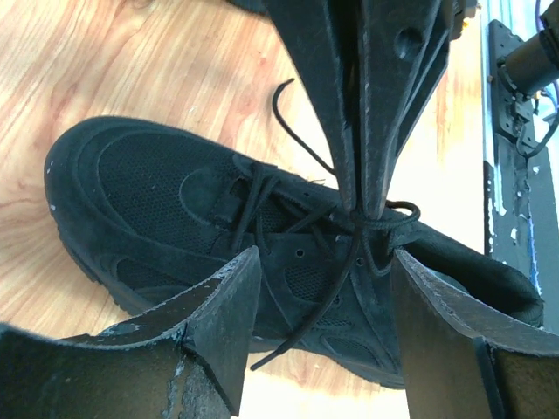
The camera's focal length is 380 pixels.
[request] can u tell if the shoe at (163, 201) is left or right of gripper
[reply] Left.
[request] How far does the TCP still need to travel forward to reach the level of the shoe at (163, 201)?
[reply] 1.3 in.
